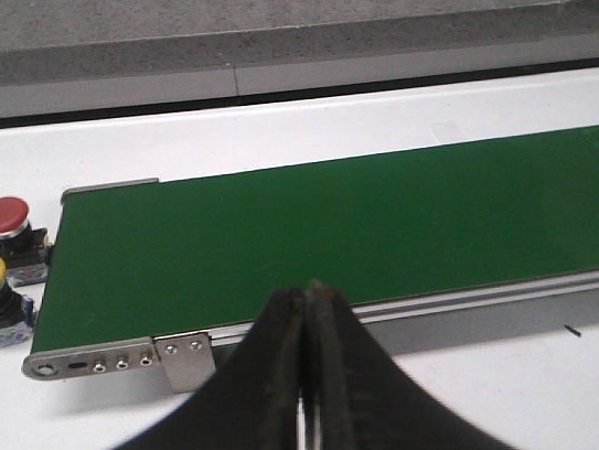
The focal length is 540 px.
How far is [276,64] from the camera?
2.002 feet

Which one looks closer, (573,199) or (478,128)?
(573,199)

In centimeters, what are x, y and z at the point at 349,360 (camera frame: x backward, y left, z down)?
(-8.6, -0.8, 2.1)

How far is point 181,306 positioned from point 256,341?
281 mm

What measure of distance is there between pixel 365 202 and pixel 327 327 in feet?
1.094

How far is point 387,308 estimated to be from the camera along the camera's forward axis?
0.361 meters

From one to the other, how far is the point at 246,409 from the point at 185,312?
0.297m

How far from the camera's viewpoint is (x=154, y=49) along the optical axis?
575 mm

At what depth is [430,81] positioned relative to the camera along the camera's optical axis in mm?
655

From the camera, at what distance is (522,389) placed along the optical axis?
0.389 meters

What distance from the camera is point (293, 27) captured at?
0.574 m

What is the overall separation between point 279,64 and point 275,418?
579 millimetres

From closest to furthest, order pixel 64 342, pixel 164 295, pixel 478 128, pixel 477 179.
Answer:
pixel 64 342
pixel 164 295
pixel 477 179
pixel 478 128

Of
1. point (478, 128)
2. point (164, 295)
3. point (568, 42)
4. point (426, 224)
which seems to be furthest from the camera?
point (568, 42)

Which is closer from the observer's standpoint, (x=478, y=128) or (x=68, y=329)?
(x=68, y=329)

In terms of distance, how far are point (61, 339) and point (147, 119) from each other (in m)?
0.341

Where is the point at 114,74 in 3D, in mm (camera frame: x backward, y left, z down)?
(-594, 204, -166)

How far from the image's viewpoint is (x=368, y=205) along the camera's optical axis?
42.3 cm

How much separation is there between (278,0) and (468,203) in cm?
34.7

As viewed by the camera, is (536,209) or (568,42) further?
(568,42)

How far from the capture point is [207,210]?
1.398 feet

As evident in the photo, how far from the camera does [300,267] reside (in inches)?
15.09

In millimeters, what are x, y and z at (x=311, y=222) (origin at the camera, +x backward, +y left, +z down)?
(-413, -9, -2)
